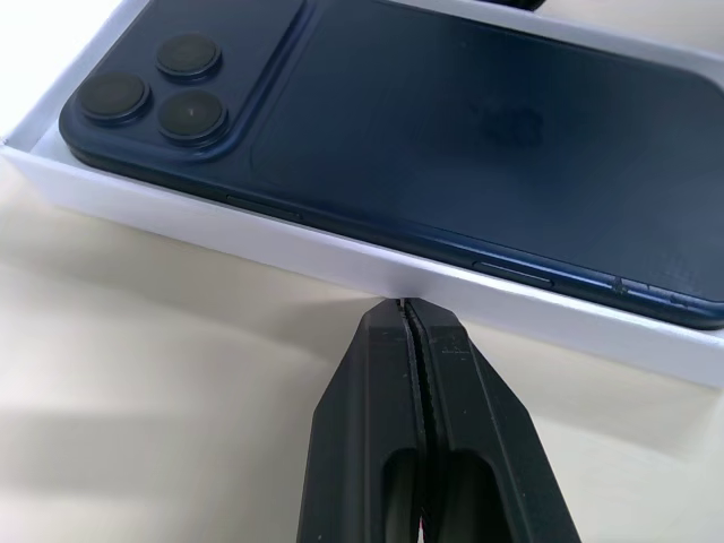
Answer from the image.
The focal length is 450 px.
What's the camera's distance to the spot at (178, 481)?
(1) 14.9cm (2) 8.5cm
2
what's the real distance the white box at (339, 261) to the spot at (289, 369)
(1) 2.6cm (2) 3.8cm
1
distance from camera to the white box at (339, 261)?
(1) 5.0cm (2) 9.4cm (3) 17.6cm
2
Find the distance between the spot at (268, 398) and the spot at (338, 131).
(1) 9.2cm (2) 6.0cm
2
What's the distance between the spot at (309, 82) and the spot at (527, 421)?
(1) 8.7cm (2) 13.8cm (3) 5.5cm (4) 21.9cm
1
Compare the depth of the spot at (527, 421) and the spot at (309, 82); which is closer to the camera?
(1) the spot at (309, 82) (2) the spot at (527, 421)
2
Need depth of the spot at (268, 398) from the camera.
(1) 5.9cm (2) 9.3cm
2
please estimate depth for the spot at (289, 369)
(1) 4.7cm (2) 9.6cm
2
